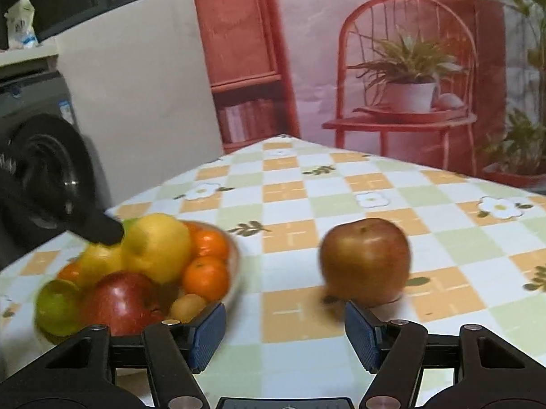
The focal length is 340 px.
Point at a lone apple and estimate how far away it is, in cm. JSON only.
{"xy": [364, 260], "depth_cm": 20.8}
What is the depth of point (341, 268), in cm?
21.6
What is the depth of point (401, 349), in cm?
8.0
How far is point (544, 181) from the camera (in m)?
0.91
